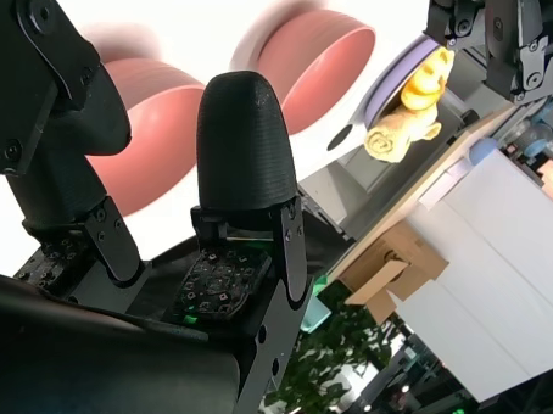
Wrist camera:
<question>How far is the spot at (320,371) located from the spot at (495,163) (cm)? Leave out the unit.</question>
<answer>227.6</answer>
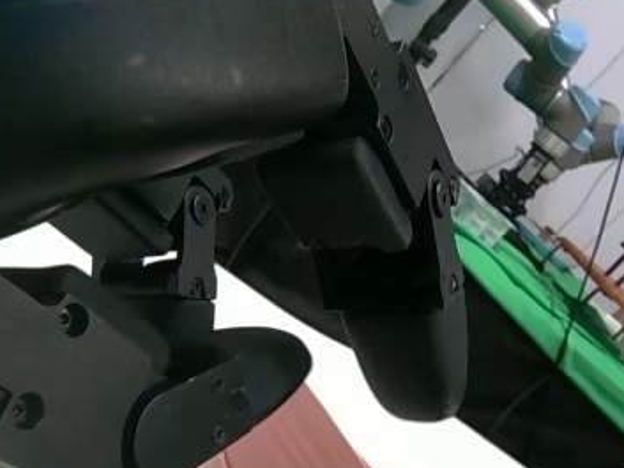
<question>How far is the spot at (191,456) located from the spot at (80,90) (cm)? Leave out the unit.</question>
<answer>7.3</answer>
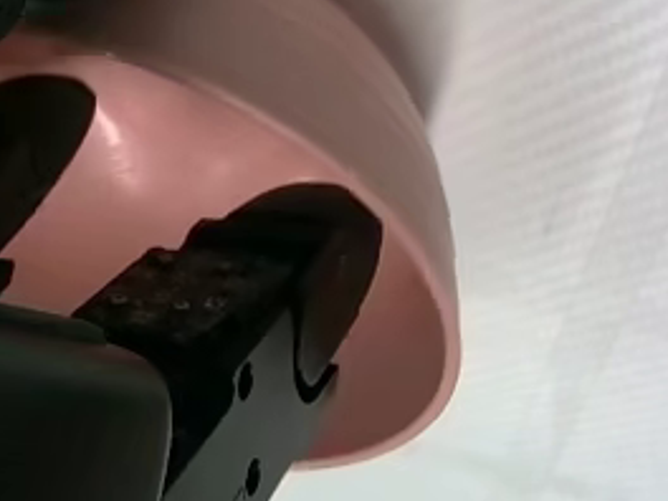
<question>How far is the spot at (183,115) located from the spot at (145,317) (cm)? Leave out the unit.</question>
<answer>10.1</answer>
